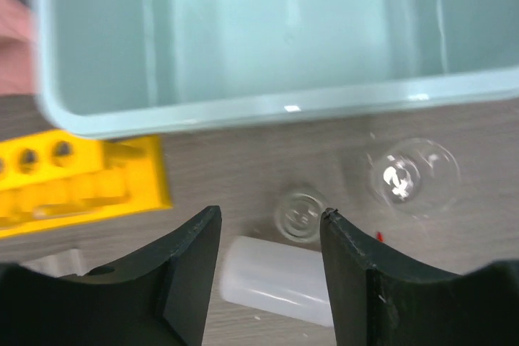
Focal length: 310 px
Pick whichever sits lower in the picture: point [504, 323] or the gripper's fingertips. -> Point [504, 323]
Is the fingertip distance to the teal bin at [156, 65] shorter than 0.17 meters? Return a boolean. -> False
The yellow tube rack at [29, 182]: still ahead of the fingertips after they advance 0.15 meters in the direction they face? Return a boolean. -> False
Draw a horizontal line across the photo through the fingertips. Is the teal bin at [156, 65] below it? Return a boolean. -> False
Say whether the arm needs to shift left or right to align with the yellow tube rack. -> Left
